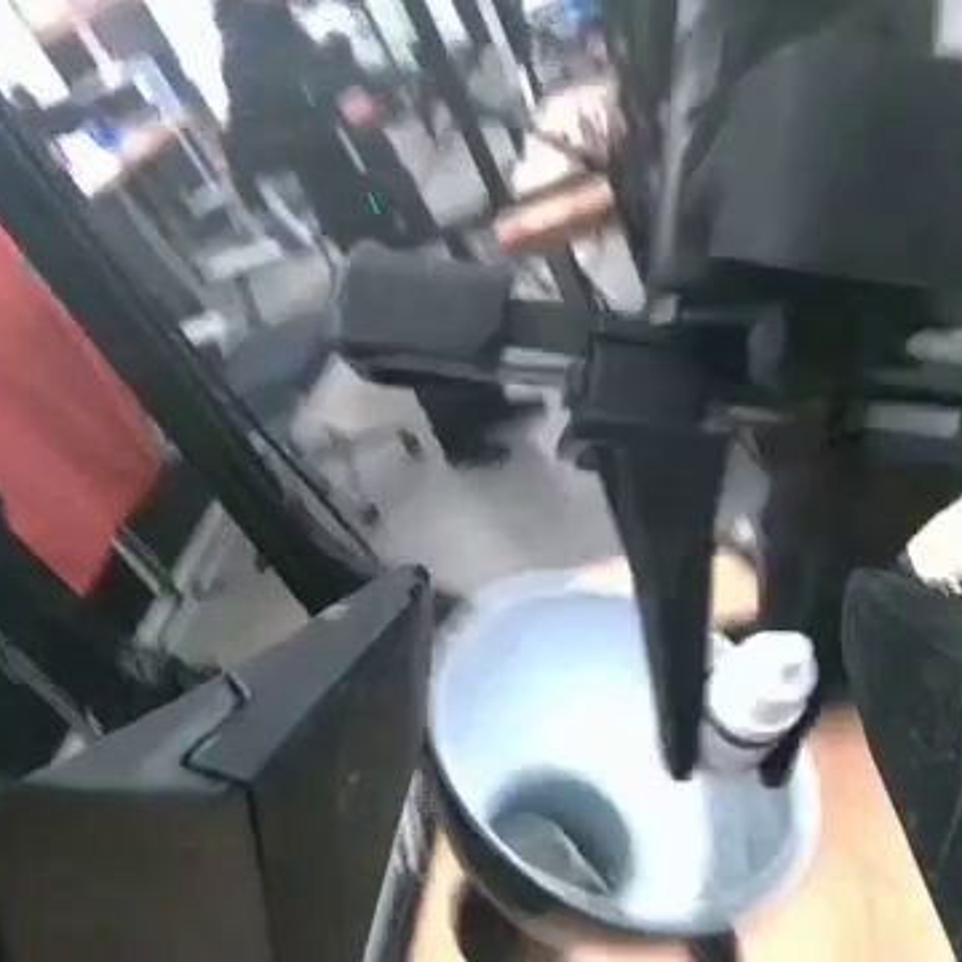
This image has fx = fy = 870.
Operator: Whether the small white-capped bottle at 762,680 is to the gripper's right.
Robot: Yes.
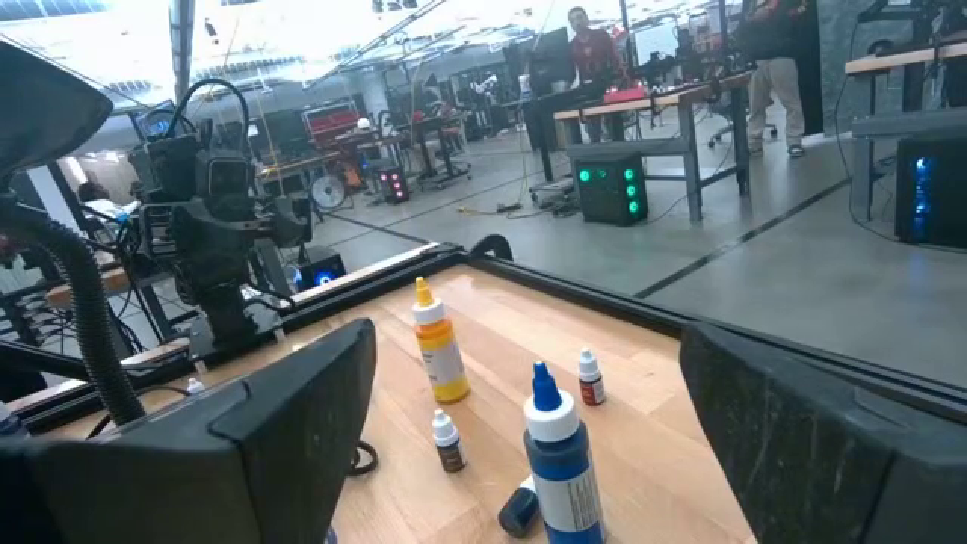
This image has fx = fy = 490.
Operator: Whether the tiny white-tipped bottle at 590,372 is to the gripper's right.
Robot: Yes.
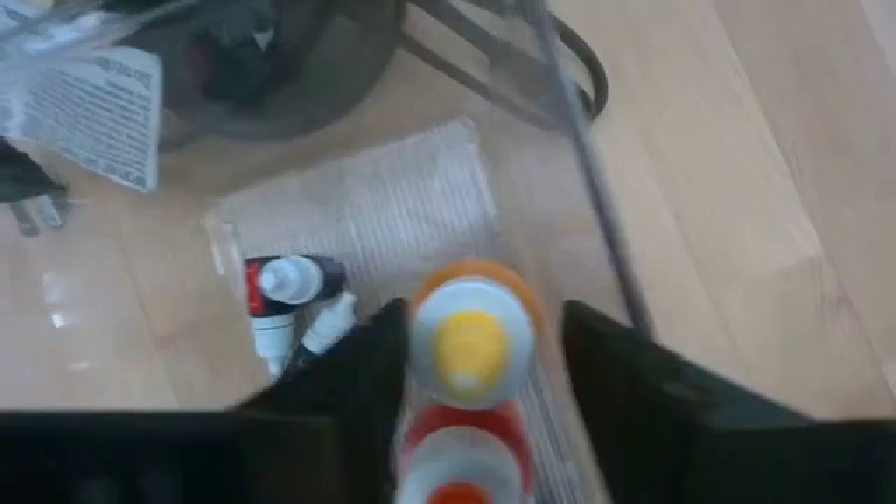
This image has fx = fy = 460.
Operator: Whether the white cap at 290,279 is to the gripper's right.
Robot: No.
